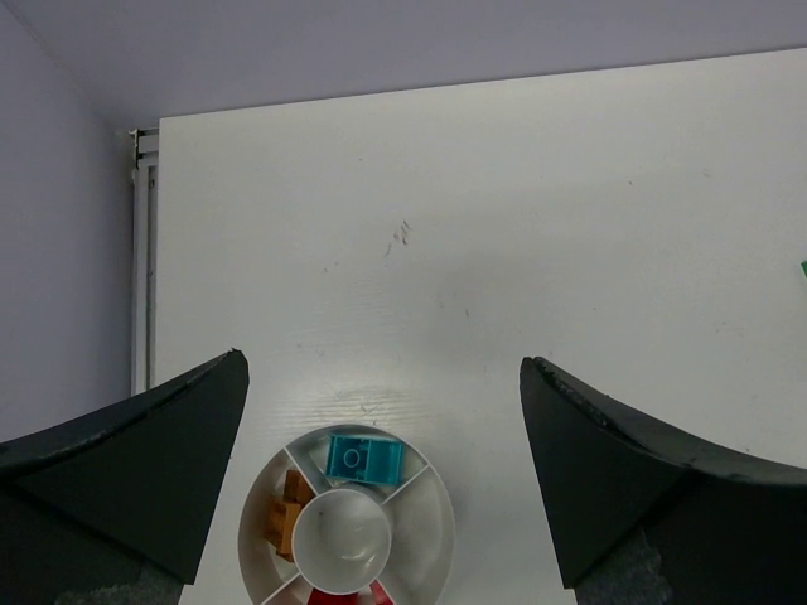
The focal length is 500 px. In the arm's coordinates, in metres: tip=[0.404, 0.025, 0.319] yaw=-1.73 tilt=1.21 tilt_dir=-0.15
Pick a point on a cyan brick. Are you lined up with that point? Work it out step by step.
Cyan brick: at (363, 458)
Where the gripper would land if lowered straight down: (402, 438)
Error right in the image ≈ -0.027 m
Error up in the image ≈ -0.021 m
Image right, in the arm's axes = (cos(yaw), sin(yaw)) = (cos(-1.73), sin(-1.73)) = (-0.159, -0.987)
Image up, in the arm's axes = (-sin(yaw), cos(yaw)) = (0.987, -0.159)
Move = error right × image right + error up × image up = -0.027 × (-0.159, -0.987) + (-0.021) × (0.987, -0.159) = (-0.016, 0.030) m
Goal = tip + move = (0.404, 0.025) + (-0.016, 0.030) = (0.388, 0.055) m
Length of the move = √((-0.016)² + 0.030²) = 0.034 m
Lined up (within 0.02 m)? 0.034 ≥ 0.02, so no
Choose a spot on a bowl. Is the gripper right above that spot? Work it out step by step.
Bowl: at (249, 537)
Where the gripper would land if lowered straight down: (402, 438)
Error right in the image ≈ -0.103 m
Error up in the image ≈ -0.075 m
Image right, in the arm's axes = (cos(yaw), sin(yaw)) = (cos(-1.73), sin(-1.73)) = (-0.159, -0.987)
Image up, in the arm's axes = (-sin(yaw), cos(yaw)) = (0.987, -0.159)
Move = error right × image right + error up × image up = -0.103 × (-0.159, -0.987) + (-0.075) × (0.987, -0.159) = (-0.058, 0.114) m
Goal = tip + move = (0.404, 0.025) + (-0.058, 0.114) = (0.346, 0.139) m
Length of the move = √((-0.058)² + 0.114²) = 0.128 m
Lined up (within 0.02 m)? 0.128 ≥ 0.02, so no
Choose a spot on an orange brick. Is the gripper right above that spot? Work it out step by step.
Orange brick: at (290, 512)
Where the gripper would land if lowered straight down: (402, 438)
Error right in the image ≈ -0.075 m
Error up in the image ≈ -0.058 m
Image right, in the arm's axes = (cos(yaw), sin(yaw)) = (cos(-1.73), sin(-1.73)) = (-0.159, -0.987)
Image up, in the arm's axes = (-sin(yaw), cos(yaw)) = (0.987, -0.159)
Move = error right × image right + error up × image up = -0.075 × (-0.159, -0.987) + (-0.058) × (0.987, -0.159) = (-0.045, 0.083) m
Goal = tip + move = (0.404, 0.025) + (-0.045, 0.083) = (0.359, 0.108) m
Length of the move = √((-0.045)² + 0.083²) = 0.094 m
Lined up (within 0.02 m)? 0.094 ≥ 0.02, so no
